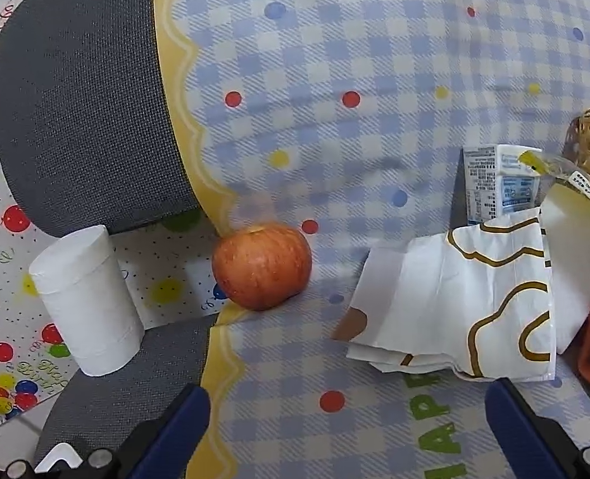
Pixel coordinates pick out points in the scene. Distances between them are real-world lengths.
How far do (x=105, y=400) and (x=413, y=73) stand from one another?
34.2cm

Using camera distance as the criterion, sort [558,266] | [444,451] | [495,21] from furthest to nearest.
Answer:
[495,21] → [558,266] → [444,451]

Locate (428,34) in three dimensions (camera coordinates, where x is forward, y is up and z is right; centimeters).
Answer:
(21.5, 16.1, 9.2)

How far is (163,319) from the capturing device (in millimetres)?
492

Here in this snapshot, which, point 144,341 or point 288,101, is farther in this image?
point 144,341

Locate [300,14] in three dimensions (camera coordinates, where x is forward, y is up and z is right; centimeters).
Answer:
(21.3, 16.5, -0.3)

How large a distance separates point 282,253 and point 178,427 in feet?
0.613

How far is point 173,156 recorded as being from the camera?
250 mm

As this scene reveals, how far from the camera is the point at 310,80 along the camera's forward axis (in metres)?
0.231

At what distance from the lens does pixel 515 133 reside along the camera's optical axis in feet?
0.876

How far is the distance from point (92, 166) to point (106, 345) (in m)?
0.143

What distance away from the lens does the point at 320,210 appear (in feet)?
0.997

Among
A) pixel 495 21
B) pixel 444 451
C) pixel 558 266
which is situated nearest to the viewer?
pixel 444 451

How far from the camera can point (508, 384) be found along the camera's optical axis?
8.3cm

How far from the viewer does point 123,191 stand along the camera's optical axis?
0.256m

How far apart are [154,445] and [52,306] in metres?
0.208

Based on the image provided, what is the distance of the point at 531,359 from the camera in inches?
5.62

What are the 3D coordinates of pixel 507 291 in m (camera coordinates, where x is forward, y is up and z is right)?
(0.179, -0.028, 0.129)

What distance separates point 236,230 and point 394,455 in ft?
0.728

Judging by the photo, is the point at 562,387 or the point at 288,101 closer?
the point at 562,387

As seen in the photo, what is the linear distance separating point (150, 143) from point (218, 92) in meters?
0.064

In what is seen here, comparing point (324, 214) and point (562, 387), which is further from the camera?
point (324, 214)

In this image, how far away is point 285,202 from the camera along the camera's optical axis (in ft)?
0.963
